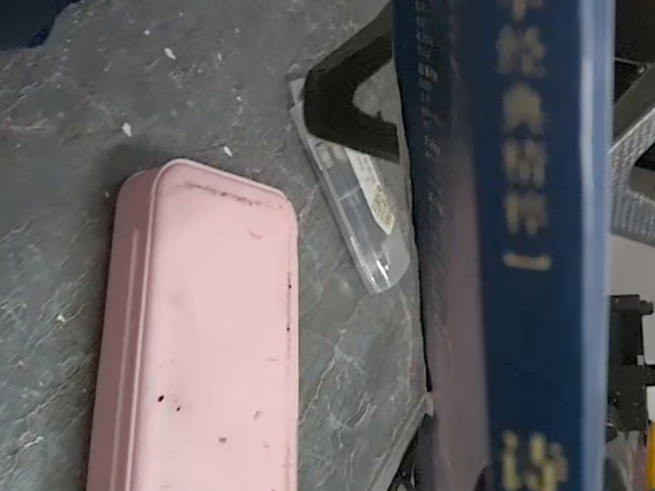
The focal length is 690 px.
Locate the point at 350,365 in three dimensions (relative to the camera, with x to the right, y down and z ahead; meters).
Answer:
(0.019, 0.067, 0.455)

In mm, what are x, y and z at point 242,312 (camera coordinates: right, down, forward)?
(-34, 27, 361)

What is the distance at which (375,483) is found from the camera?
0.450 meters

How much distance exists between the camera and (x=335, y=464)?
43.1 cm

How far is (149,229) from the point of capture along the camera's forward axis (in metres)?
0.338

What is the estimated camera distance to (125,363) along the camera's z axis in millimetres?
328

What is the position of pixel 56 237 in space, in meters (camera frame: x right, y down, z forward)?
(-0.104, -0.007, 0.337)

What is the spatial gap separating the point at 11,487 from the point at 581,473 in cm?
29.1

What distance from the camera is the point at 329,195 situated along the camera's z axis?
0.467 meters

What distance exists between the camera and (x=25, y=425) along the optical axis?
318 mm

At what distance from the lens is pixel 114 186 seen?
36.1 centimetres

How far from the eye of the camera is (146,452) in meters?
0.316

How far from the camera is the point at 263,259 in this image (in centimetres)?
37.6
